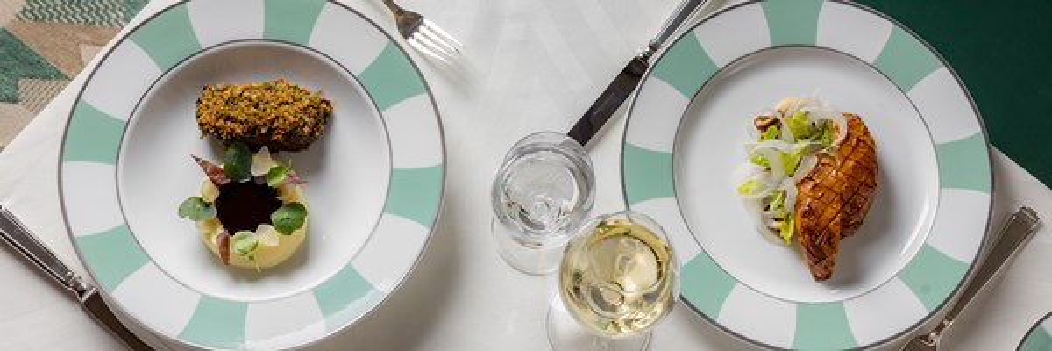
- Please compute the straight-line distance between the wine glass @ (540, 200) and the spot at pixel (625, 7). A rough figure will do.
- 16cm
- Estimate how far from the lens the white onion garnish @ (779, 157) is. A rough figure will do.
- 125cm
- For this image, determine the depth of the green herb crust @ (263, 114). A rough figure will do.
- 122cm
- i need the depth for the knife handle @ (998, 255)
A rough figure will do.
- 124cm
